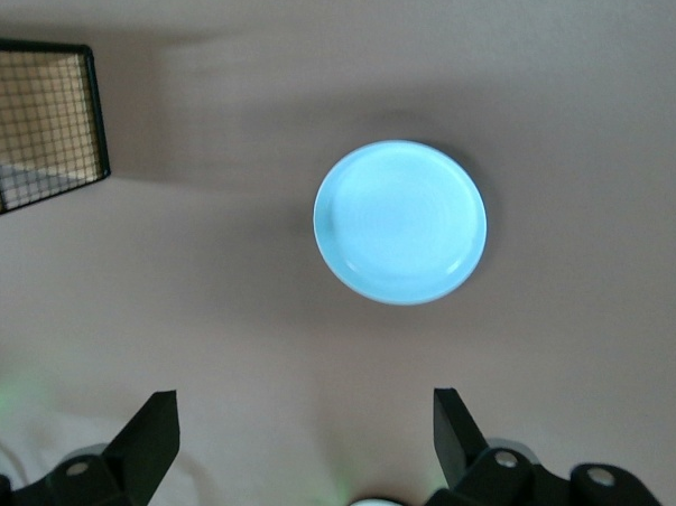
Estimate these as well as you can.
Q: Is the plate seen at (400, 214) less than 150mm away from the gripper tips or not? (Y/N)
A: N.
